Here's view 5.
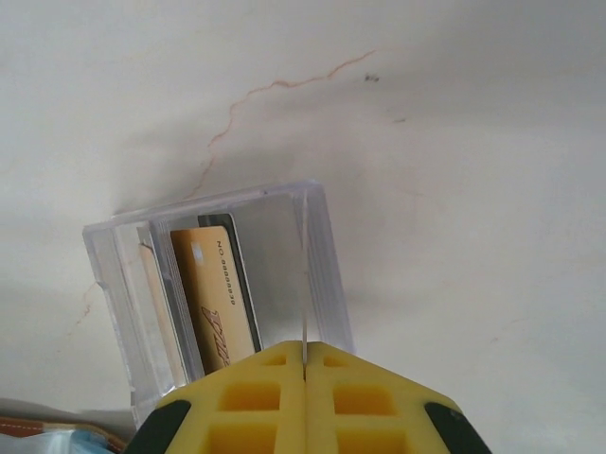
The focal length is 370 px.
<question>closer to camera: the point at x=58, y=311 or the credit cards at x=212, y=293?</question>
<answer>The credit cards at x=212, y=293</answer>
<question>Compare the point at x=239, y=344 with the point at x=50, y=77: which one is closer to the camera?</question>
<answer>The point at x=239, y=344</answer>
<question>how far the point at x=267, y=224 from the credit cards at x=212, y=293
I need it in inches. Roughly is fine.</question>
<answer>2 inches</answer>
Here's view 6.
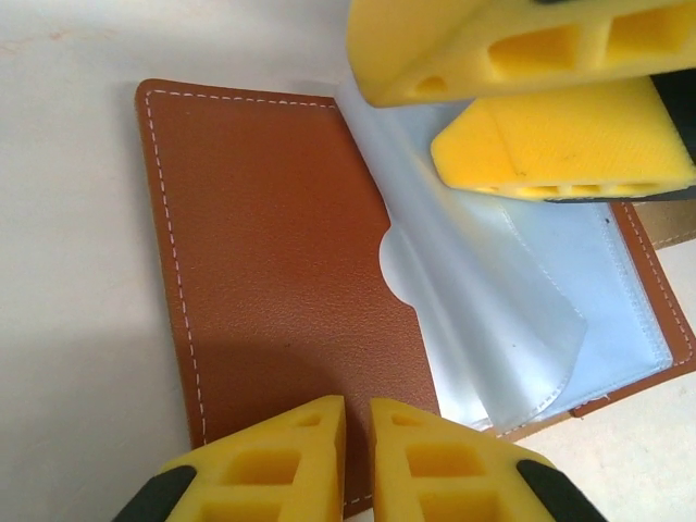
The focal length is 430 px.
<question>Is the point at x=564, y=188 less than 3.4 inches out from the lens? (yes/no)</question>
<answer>No</answer>
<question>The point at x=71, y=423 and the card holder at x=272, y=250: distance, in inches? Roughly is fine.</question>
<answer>2 inches</answer>
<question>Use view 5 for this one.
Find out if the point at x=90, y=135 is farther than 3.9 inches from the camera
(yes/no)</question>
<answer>Yes</answer>
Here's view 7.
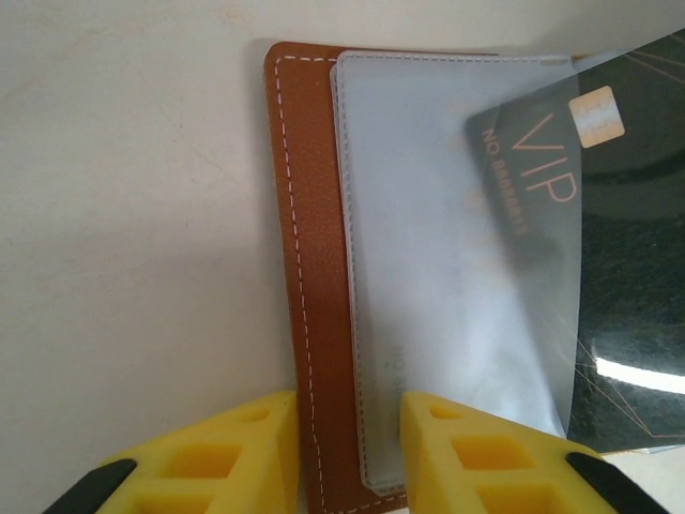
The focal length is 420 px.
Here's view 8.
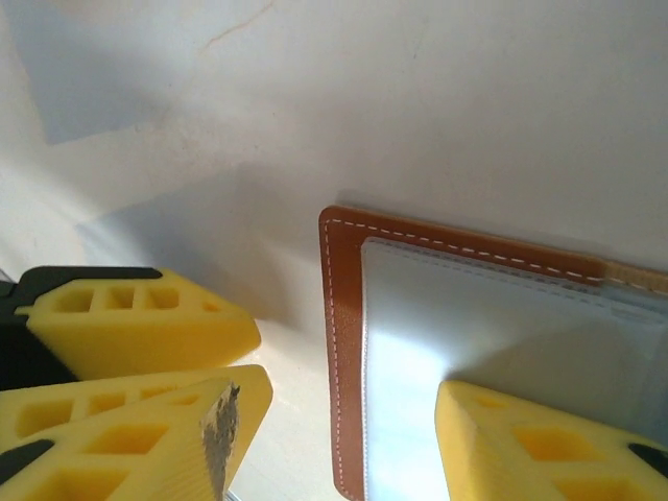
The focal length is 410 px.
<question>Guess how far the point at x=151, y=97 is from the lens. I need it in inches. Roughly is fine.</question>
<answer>5 inches</answer>
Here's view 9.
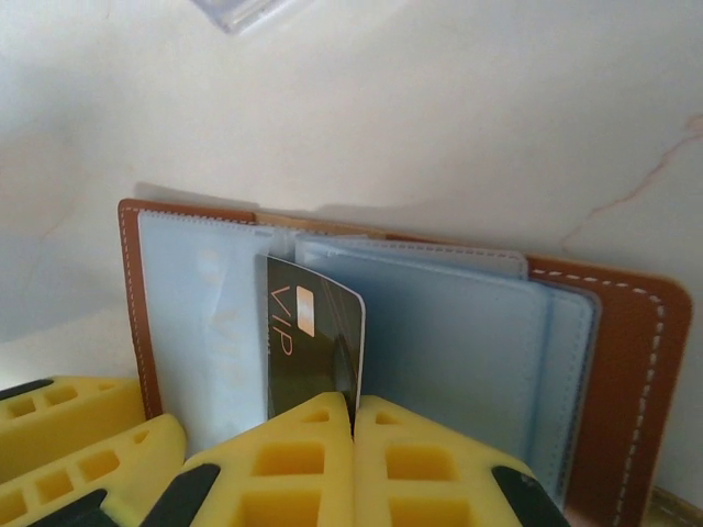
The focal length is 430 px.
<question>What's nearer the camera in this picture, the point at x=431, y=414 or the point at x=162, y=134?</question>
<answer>The point at x=431, y=414</answer>
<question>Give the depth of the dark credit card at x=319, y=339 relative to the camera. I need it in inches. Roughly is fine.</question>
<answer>4 inches</answer>
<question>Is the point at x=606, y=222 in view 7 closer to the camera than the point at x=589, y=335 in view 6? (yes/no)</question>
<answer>Yes</answer>
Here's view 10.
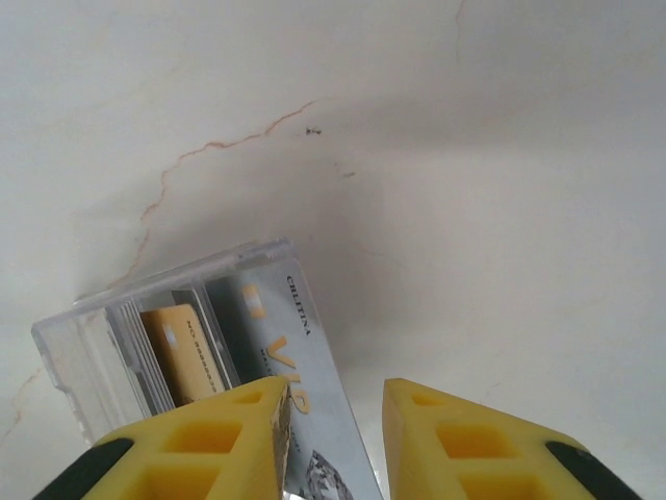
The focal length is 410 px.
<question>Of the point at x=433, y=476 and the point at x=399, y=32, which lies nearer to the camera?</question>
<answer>The point at x=433, y=476</answer>
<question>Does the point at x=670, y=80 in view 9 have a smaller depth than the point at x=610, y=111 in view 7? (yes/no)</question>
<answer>Yes</answer>
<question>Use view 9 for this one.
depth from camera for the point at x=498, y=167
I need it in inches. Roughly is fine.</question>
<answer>3 inches</answer>
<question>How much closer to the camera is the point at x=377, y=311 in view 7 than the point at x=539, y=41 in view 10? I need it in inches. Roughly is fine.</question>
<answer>3 inches</answer>
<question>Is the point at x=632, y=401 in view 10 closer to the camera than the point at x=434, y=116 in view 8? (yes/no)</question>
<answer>No</answer>
